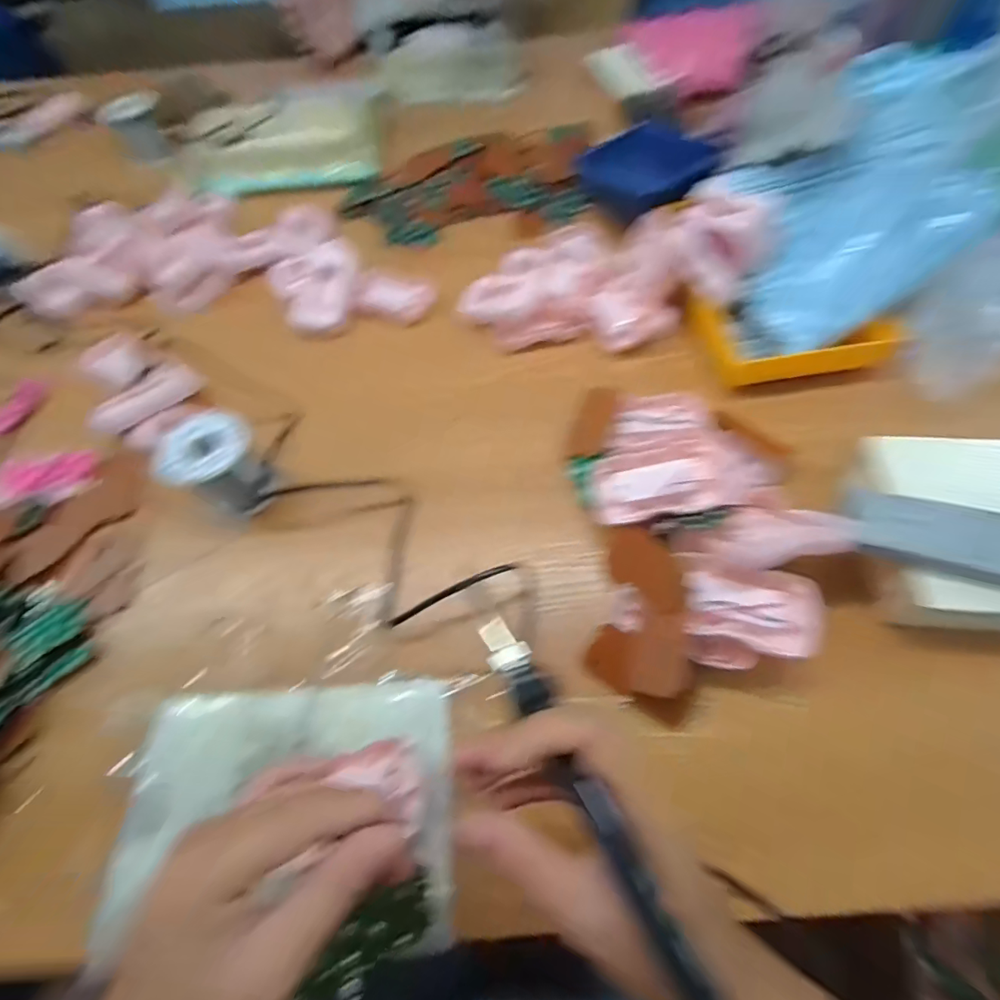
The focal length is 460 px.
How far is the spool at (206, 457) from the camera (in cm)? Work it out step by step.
Edge pixels: (161, 436), (275, 489)
True span ≈ 10.2 cm
Span in the image = √((275 − 161)² + (489 − 436)²) = 126 px
Depth = focal length × true span ÷ span in the image = 460 × 10.2 ÷ 126 = 37.2 cm
